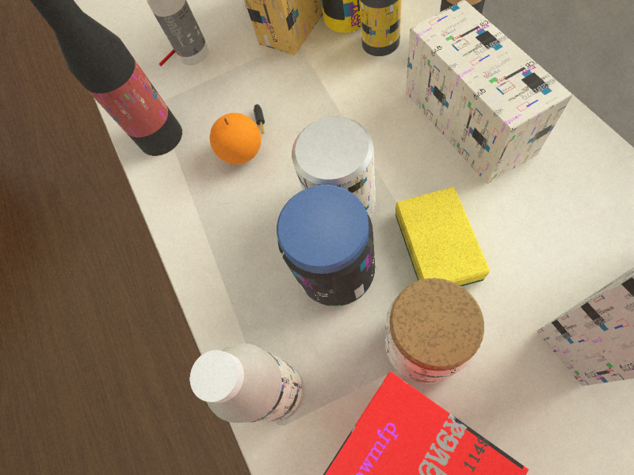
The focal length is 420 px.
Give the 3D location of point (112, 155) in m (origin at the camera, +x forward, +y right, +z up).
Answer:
(1.602, -0.779, 0.312)

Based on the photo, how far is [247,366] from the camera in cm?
27.7

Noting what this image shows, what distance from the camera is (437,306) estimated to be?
1.008ft

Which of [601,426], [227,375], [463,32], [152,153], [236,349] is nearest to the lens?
[227,375]

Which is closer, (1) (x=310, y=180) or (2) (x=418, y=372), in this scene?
(2) (x=418, y=372)

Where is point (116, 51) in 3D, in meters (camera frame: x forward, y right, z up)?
(0.417, -0.198, 0.185)

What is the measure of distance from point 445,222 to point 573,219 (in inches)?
5.29

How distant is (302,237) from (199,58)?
38.6 centimetres

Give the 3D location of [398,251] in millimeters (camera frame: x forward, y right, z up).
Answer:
(444, 86, -15)

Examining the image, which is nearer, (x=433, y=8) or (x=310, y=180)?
(x=310, y=180)

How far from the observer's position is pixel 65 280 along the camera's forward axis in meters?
1.419

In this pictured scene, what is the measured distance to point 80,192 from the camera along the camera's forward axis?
1.555 m

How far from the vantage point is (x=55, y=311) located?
1.379 metres

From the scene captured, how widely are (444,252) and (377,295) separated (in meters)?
0.079

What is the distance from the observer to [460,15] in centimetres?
43.1

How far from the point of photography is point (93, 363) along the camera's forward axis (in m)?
1.291

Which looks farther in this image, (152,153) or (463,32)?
(152,153)

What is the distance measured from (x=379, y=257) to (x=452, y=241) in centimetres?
7.7

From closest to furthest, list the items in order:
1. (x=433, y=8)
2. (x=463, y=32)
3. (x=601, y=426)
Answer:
1. (x=601, y=426)
2. (x=463, y=32)
3. (x=433, y=8)

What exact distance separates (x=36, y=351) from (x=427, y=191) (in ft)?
4.573

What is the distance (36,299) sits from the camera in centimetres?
140.6

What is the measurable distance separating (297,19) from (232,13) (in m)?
0.138

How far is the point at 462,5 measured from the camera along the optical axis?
0.436m
